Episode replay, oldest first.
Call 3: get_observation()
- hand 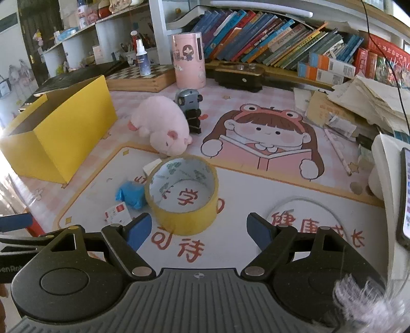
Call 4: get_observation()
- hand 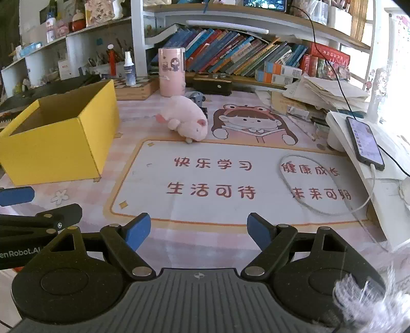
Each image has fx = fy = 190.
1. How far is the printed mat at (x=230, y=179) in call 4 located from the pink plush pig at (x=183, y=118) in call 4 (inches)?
5.7in.
